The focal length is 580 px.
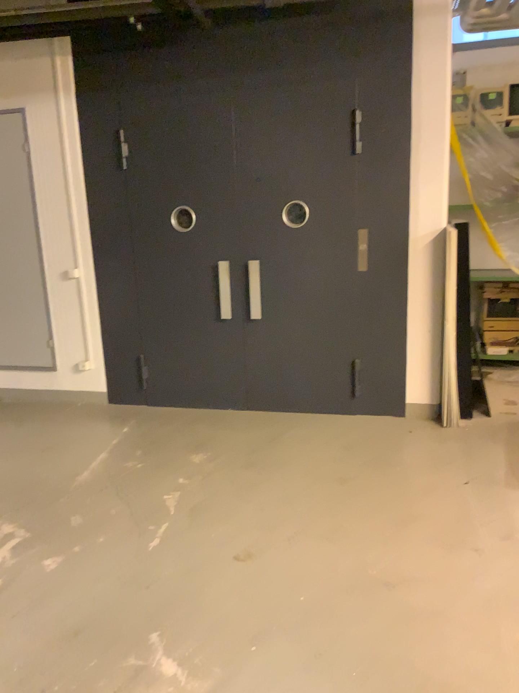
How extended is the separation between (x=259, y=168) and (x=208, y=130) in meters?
0.48

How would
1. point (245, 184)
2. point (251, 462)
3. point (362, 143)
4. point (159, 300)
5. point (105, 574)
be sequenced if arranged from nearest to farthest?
point (105, 574) → point (251, 462) → point (362, 143) → point (245, 184) → point (159, 300)

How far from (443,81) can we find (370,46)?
55 centimetres

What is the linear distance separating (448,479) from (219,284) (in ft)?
7.19

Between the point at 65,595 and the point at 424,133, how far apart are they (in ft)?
11.4

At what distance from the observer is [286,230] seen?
4.29 m

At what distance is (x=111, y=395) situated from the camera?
4875mm

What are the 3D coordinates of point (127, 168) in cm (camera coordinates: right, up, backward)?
(-102, 133, -449)

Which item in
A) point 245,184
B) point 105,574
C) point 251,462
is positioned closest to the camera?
point 105,574

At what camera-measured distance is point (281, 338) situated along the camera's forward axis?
177 inches

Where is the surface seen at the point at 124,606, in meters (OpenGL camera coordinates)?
(-0.55, -1.09, -2.35)

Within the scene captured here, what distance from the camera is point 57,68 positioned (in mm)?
4441

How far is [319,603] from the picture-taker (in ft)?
7.62

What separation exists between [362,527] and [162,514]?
1.05 m

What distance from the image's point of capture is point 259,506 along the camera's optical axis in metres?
3.13

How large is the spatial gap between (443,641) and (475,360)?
252cm

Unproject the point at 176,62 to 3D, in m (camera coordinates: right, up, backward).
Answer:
(-0.61, 2.03, -4.22)

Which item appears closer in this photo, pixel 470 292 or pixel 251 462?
pixel 251 462

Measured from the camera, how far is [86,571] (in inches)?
102

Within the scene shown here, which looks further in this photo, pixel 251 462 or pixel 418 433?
pixel 418 433

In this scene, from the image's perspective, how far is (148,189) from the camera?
449 cm

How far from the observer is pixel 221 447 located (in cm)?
398

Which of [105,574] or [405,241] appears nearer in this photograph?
[105,574]
